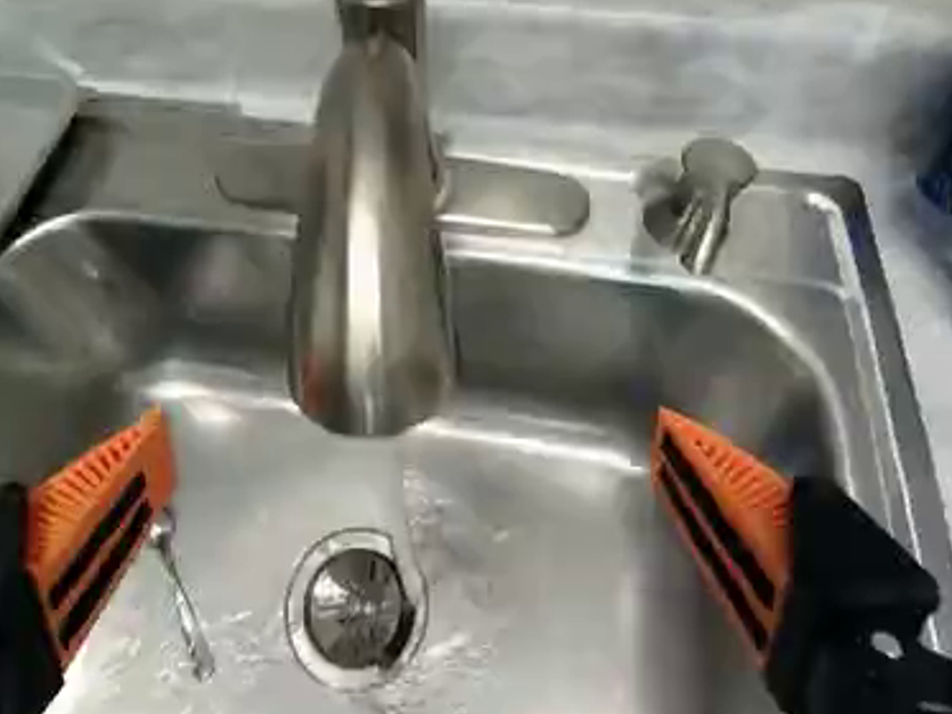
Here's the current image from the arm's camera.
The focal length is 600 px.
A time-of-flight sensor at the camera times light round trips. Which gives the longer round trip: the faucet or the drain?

the drain

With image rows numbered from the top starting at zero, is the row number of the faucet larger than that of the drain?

no

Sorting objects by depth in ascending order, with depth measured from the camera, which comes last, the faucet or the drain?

the drain

